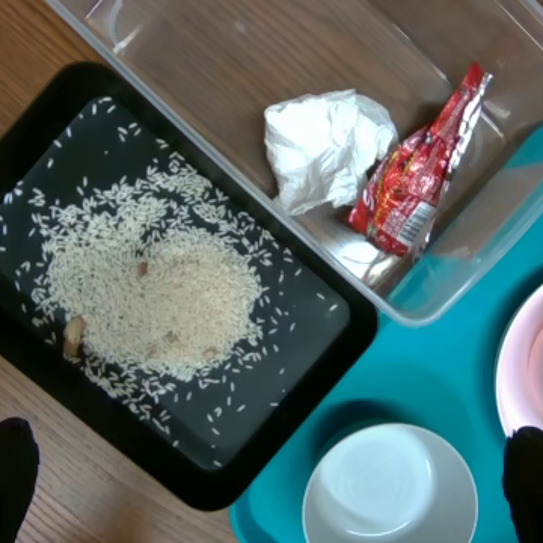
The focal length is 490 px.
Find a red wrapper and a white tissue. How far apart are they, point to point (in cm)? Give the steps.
Red wrapper: pixel (394, 211), depth ≈ 32.8 cm
White tissue: pixel (329, 130), depth ≈ 31.0 cm
Offset in the image plane ≈ 6.7 cm
Depth offset = 32.8 − 31.0 = 1.8 cm
Straight-line distance = √(offset in the image plane² + depth offset²) = √(6.7² + 1.8²) = 6.9 cm
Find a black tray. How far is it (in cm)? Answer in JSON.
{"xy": [205, 468], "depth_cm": 36.5}
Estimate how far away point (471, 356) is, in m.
0.373
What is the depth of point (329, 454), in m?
0.356
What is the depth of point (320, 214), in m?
0.357
